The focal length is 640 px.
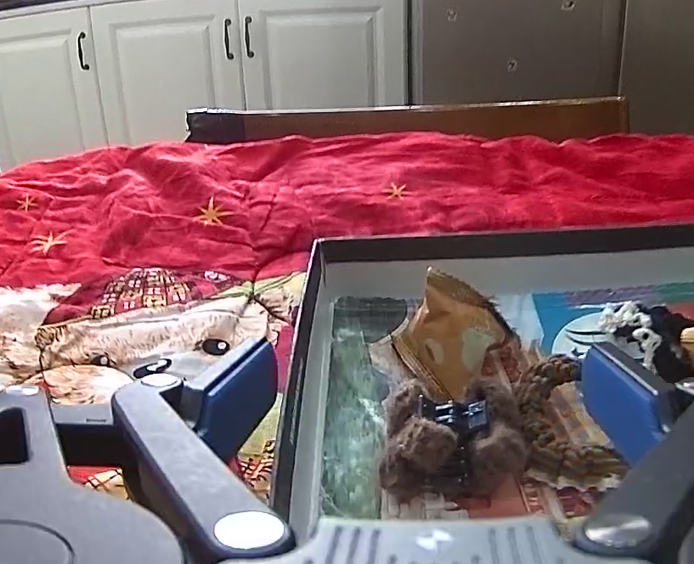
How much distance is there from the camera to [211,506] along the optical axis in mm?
68

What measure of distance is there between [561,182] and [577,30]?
92.9 centimetres

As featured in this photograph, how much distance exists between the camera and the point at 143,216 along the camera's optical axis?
43.7 centimetres

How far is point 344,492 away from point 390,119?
0.48 meters

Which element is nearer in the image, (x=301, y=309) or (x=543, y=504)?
(x=543, y=504)

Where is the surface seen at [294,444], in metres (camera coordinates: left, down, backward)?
(0.021, 0.061, -0.234)

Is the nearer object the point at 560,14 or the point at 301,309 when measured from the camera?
the point at 301,309

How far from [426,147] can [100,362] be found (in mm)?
309

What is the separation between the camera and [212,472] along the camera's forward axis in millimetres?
77

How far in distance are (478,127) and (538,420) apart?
0.44m

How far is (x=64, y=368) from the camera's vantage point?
0.31 metres

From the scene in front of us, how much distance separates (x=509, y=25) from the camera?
1212mm

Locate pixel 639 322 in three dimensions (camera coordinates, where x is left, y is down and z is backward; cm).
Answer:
(-12.4, 2.0, -25.1)

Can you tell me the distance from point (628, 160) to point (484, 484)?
346 millimetres

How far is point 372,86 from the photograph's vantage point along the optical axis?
1647 mm

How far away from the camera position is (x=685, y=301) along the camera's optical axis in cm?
31.2

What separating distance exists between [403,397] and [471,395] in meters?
0.03

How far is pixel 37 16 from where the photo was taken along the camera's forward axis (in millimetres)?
1576

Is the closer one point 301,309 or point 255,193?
point 301,309

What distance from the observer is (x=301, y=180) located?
48.3 centimetres

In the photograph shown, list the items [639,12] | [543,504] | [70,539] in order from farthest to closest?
[639,12], [543,504], [70,539]

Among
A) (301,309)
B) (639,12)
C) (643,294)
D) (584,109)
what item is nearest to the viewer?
(301,309)

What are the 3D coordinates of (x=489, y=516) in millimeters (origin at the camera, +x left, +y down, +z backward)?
(-51, 89, -223)
